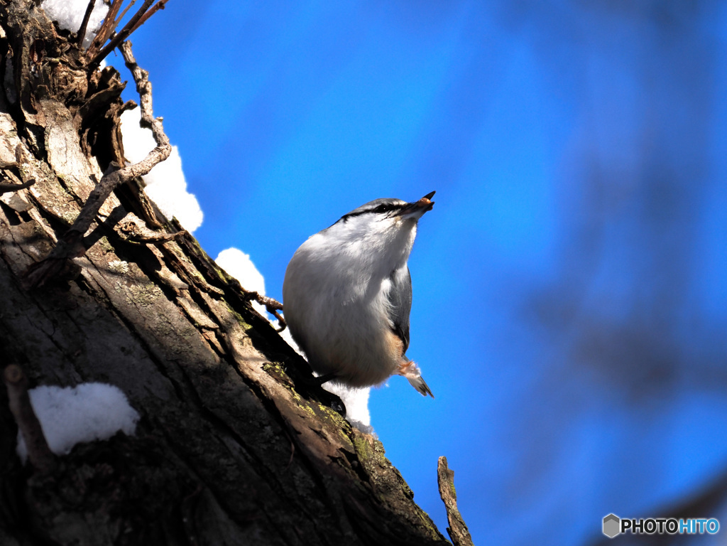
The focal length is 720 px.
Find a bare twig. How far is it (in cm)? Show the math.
Position in the image: (106, 183)
Edge pixels: (36, 286), (148, 72)
Size in pixels = √((148 - 36)² + (286 - 72)²) = 242 px
Real size ≈ 9.8 cm
Distance = focal length × real size / size in pixels = 720 × 9.8 / 242 = 29.2 cm
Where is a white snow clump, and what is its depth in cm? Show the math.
Position in the image: (160, 175)
Edge pixels: (123, 114), (195, 229)
Size in pixels = √((195 - 123)² + (229 - 114)²) = 136 px
Real size ≈ 7.6 cm
Distance = focal length × real size / size in pixels = 720 × 7.6 / 136 = 40.2 cm
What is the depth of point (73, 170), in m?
0.335
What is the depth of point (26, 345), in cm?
27.1
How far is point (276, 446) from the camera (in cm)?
28.1
